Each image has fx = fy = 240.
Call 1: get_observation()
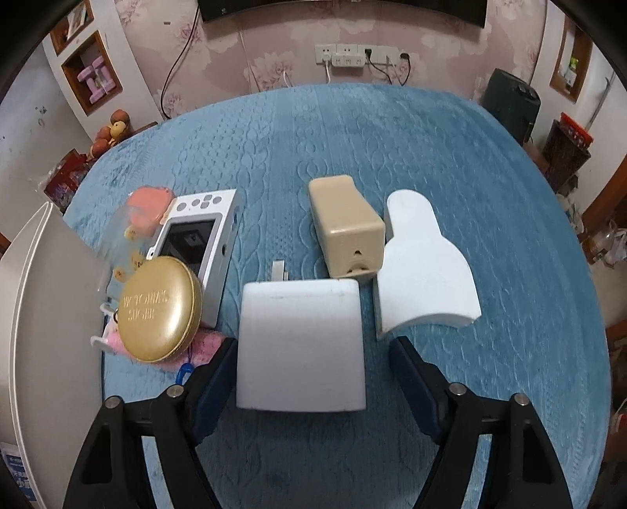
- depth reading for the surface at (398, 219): 12.1 cm
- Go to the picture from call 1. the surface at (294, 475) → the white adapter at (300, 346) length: 7.1 cm
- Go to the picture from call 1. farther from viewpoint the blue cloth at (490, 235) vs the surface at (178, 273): the blue cloth at (490, 235)
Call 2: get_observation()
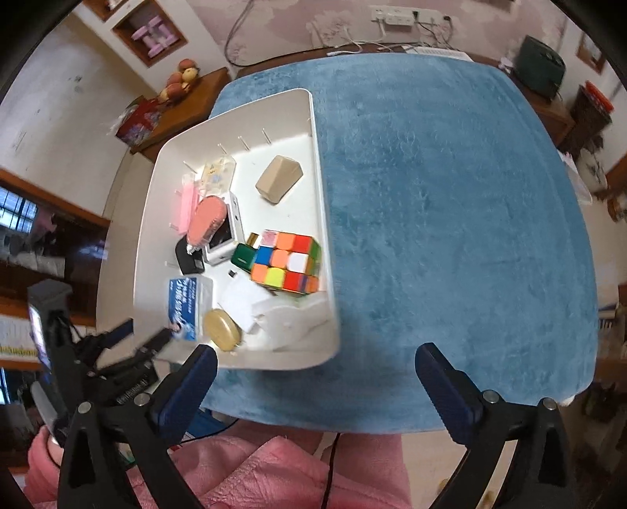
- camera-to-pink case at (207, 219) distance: 26.6 cm
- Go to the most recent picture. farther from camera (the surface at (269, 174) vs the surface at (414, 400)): the surface at (269, 174)
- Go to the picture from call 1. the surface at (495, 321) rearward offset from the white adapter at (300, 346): 2.3 cm
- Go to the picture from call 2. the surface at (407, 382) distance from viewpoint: 22.1 cm
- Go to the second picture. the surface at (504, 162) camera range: 23.3 cm
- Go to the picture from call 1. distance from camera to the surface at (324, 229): 9.2 cm
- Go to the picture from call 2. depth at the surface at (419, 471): 70.1 cm
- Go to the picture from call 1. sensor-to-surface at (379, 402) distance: 10.1 cm
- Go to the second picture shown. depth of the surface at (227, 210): 27.7 cm
